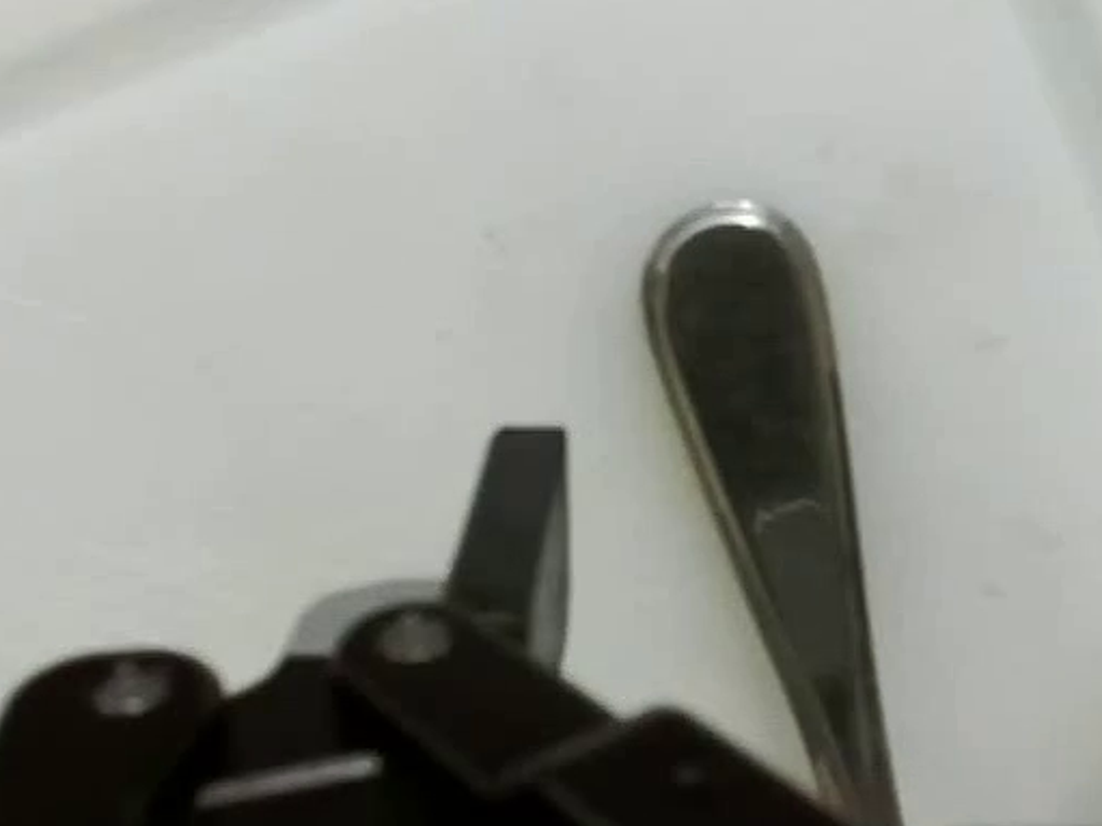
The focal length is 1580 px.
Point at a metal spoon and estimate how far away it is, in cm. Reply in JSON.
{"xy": [738, 309], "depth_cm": 19.1}
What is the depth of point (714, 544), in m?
0.199
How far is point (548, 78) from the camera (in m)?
0.196
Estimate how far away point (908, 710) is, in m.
0.201
